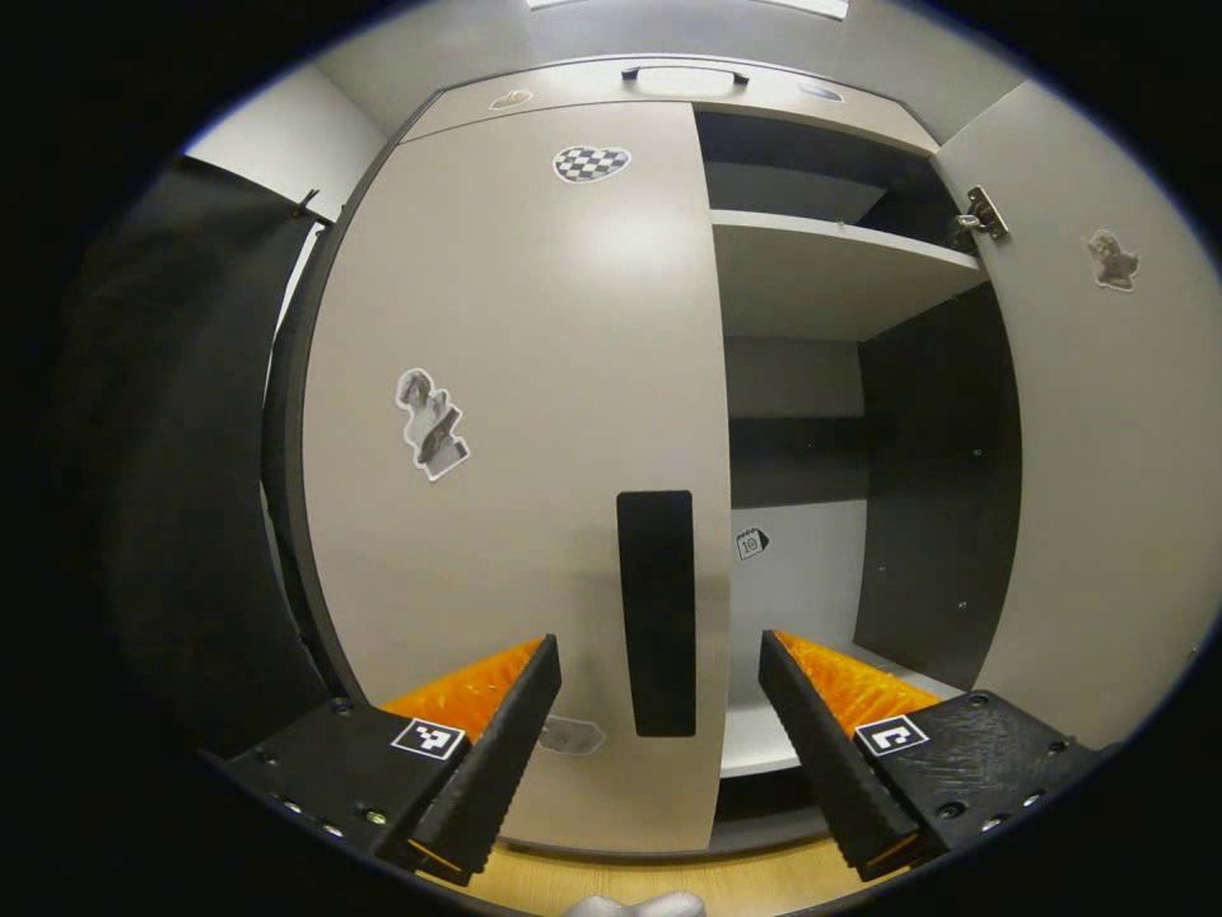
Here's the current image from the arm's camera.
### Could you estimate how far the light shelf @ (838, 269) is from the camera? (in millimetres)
approx. 258 millimetres

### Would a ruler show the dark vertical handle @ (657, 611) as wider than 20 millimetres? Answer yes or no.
yes

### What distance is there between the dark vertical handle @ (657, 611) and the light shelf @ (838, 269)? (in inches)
approx. 11.5 inches

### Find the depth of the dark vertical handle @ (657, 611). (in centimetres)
approx. 17.4 centimetres

